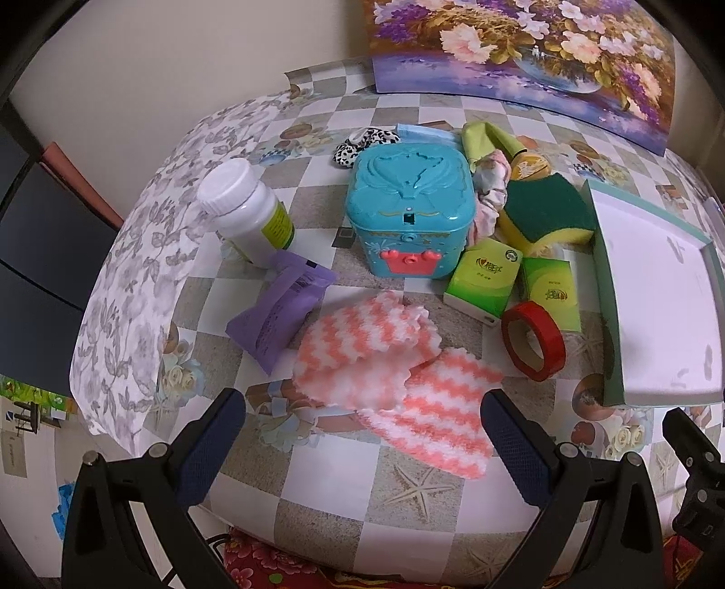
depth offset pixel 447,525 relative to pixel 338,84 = -9.3 inches
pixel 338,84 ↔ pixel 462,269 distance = 17.7 inches
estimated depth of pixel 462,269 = 8.0 inches
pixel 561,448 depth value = 2.4 inches
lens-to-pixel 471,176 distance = 7.1 inches
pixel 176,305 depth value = 10.8 inches
